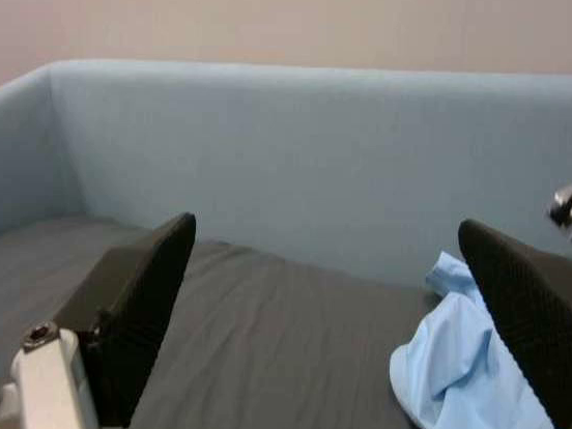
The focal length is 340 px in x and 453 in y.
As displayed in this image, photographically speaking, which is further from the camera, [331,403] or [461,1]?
[461,1]

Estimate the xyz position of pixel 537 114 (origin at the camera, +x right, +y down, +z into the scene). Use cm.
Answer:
(47.0, -14.0, 61.0)

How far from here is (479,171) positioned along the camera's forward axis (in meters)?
0.652

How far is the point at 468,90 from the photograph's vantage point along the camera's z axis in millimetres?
651

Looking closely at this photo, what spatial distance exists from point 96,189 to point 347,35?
77.4 cm

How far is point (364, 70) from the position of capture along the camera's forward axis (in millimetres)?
742

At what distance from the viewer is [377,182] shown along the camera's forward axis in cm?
72.2

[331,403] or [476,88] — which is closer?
[331,403]

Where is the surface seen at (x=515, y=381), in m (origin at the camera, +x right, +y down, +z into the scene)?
(0.266, 0.145, 0.372)

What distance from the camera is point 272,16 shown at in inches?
34.85

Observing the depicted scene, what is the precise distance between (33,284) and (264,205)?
1.543 ft

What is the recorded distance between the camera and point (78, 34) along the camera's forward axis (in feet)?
3.595

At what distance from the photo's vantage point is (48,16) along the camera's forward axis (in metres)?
1.119

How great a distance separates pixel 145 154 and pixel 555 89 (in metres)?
0.937

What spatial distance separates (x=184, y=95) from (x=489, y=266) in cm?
85.1

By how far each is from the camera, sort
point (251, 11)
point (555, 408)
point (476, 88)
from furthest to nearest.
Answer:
point (251, 11) > point (476, 88) > point (555, 408)

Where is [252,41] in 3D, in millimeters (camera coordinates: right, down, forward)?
(-89, -346, 916)

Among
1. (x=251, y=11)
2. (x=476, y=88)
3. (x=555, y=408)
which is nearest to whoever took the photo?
(x=555, y=408)

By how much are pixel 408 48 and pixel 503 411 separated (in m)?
0.637

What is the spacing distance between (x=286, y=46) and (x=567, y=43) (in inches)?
24.67

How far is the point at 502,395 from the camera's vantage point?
1.207 feet

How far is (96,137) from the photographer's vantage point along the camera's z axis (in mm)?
978
